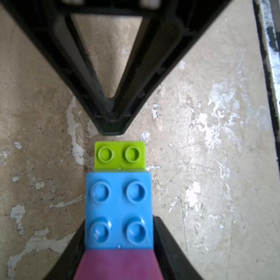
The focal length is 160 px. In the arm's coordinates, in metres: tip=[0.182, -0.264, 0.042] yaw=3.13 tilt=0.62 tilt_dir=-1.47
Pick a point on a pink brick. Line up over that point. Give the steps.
Pink brick: at (117, 264)
Spot straight below the gripper: (124, 226)
Offset right in the picture ≈ 0.000 m
Offset up in the picture ≈ -0.001 m
Picture right, in the arm's axes = (cos(yaw), sin(yaw)) = (cos(3.13), sin(3.13)) = (-1.000, 0.012)
Picture up, in the arm's axes = (-sin(yaw), cos(yaw)) = (-0.012, -1.000)
Move = offset right × picture right + offset up × picture up = 0.000 × (-1.000, 0.012) + (-0.001) × (-0.012, -1.000) = (0.000, 0.001) m
Goal = tip + move = (0.182, -0.264) + (0.000, 0.001) = (0.182, -0.263) m
Distance to move = √(0.000² + 0.001²) = 0.001 m
Lined up already (within 0.02 m)? 0.001 < 0.02, so yes
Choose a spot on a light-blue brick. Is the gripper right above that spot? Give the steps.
Light-blue brick: at (119, 210)
Spot straight below the gripper: (124, 226)
Offset right in the picture ≈ 0.000 m
Offset up in the picture ≈ 0.015 m
Picture right, in the arm's axes = (cos(yaw), sin(yaw)) = (cos(3.13), sin(3.13)) = (-1.000, 0.012)
Picture up, in the arm's axes = (-sin(yaw), cos(yaw)) = (-0.012, -1.000)
Move = offset right × picture right + offset up × picture up = 0.000 × (-1.000, 0.012) + 0.015 × (-0.012, -1.000) = (0.000, -0.015) m
Goal = tip + move = (0.182, -0.264) + (0.000, -0.015) = (0.182, -0.279) m
Distance to move = √(0.000² + (-0.015)²) = 0.015 m
Lined up (within 0.02 m)? 0.015 < 0.02, so yes
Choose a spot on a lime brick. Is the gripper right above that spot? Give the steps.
Lime brick: at (120, 155)
Spot straight below the gripper: (124, 226)
Offset right in the picture ≈ -0.001 m
Offset up in the picture ≈ 0.040 m
Picture right, in the arm's axes = (cos(yaw), sin(yaw)) = (cos(3.13), sin(3.13)) = (-1.000, 0.012)
Picture up, in the arm's axes = (-sin(yaw), cos(yaw)) = (-0.012, -1.000)
Move = offset right × picture right + offset up × picture up = -0.001 × (-1.000, 0.012) + 0.040 × (-0.012, -1.000) = (0.001, -0.040) m
Goal = tip + move = (0.182, -0.264) + (0.001, -0.040) = (0.183, -0.304) m
Distance to move = √(0.001² + (-0.040)²) = 0.040 m
Lined up (within 0.02 m)? 0.040 ≥ 0.02, so no
